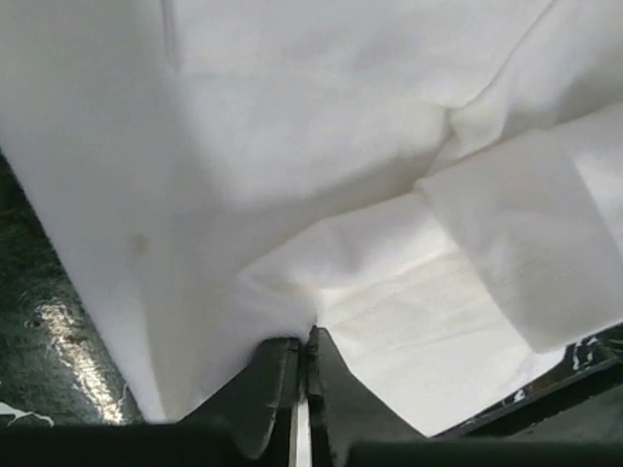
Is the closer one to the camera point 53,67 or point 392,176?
point 53,67

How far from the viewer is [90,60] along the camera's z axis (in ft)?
0.374

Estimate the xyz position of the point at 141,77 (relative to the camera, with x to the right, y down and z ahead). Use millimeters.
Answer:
(-36, -33, 119)

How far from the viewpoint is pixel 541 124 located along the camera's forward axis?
0.543ft

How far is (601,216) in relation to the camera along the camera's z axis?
6.04 inches

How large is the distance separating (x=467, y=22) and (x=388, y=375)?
128 millimetres

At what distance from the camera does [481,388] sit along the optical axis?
0.813 ft

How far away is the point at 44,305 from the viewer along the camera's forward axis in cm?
15.2

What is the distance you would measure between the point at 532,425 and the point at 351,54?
319 mm

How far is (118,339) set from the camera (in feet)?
0.529

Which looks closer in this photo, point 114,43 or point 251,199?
point 114,43

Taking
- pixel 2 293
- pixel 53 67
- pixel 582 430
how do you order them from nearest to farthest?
pixel 53 67, pixel 2 293, pixel 582 430

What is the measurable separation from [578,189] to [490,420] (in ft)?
0.767

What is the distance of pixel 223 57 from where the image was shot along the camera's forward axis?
0.402 ft

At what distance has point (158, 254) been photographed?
5.85 inches

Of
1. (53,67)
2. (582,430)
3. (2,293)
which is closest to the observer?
(53,67)

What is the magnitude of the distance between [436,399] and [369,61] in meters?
0.157

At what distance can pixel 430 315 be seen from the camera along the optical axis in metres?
0.192

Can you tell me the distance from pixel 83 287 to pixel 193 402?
53 millimetres

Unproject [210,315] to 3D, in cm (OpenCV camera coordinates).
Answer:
(-3.0, 2.4, 16.2)

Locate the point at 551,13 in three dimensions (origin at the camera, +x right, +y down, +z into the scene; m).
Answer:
(0.062, -0.056, 0.145)

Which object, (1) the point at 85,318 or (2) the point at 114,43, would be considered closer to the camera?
(2) the point at 114,43

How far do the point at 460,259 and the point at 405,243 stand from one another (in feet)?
0.080
